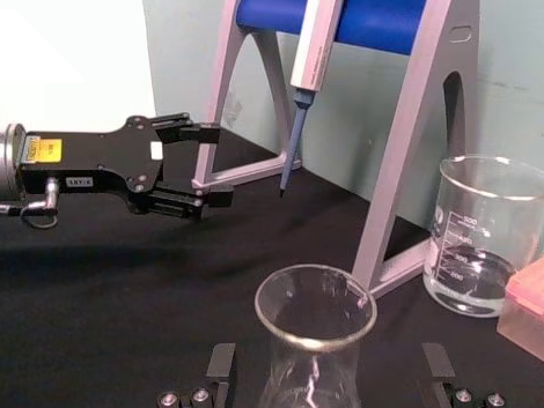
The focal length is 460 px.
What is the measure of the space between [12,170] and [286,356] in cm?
25.6

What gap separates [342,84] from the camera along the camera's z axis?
1.885 feet

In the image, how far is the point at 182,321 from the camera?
375 millimetres

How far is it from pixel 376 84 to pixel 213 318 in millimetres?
327

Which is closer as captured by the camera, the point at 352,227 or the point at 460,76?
the point at 460,76

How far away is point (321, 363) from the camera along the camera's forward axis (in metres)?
0.158

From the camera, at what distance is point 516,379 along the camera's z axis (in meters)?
0.315

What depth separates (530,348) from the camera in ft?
1.106

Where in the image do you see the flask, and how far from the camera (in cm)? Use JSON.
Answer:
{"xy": [310, 379], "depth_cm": 16.5}

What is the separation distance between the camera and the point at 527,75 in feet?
1.249

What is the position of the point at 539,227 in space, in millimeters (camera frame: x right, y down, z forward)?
(212, 18, 344)

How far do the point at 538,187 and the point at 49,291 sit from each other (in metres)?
0.427

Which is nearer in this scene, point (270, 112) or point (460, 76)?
point (460, 76)

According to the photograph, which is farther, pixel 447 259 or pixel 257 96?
pixel 257 96

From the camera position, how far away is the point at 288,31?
462 millimetres

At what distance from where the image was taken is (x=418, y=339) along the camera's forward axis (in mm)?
355

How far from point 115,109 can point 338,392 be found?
101.4cm

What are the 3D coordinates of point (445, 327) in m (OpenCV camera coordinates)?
(0.144, 0.103, 0.367)
